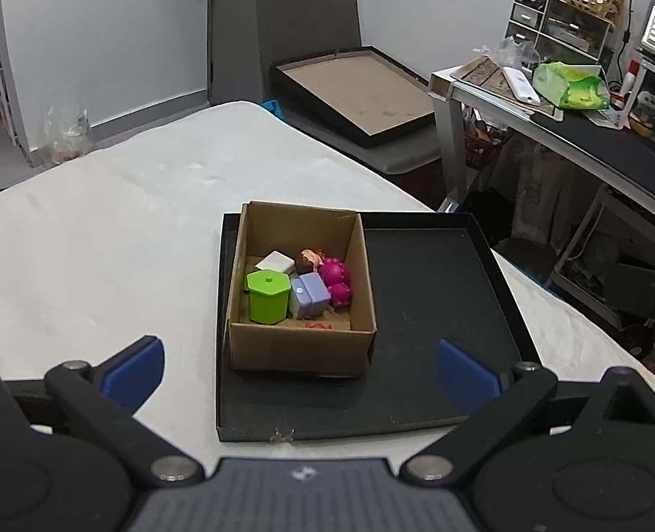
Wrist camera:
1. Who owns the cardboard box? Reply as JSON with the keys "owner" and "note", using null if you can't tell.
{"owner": null, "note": "The photo can't show who owns the box."}
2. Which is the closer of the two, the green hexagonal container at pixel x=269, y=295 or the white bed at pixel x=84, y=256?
The green hexagonal container
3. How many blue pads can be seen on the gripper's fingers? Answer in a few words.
Two blue pads
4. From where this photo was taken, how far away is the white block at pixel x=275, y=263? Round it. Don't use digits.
Fifty-eight centimetres
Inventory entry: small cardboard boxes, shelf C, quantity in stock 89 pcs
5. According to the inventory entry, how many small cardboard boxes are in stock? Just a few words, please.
89 pcs
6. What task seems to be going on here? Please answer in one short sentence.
A gripper seems to be about to pick small objects out of a cardboard box or put them into it.
